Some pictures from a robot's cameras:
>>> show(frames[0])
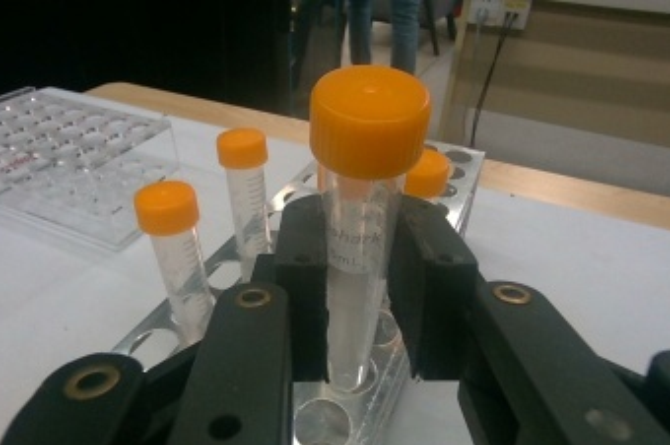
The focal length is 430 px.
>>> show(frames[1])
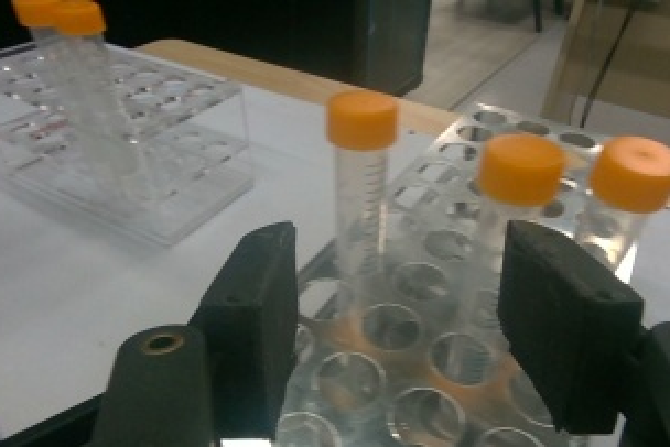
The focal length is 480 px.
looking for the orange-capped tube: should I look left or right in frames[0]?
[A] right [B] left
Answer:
[B] left
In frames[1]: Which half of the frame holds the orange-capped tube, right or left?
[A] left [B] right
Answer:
[B] right
